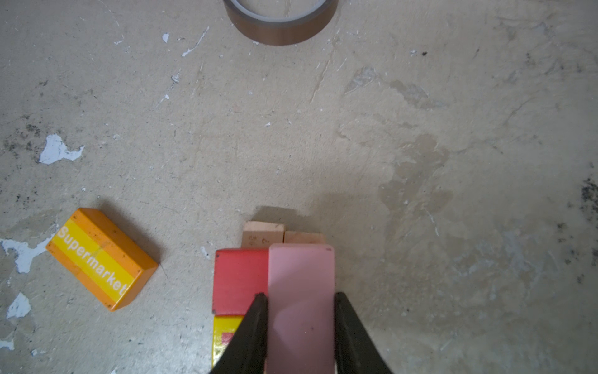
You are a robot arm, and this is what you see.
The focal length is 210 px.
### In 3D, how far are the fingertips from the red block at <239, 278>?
3.2 centimeters

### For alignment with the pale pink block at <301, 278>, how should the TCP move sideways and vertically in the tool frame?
0.2 centimeters right, 1.5 centimeters up

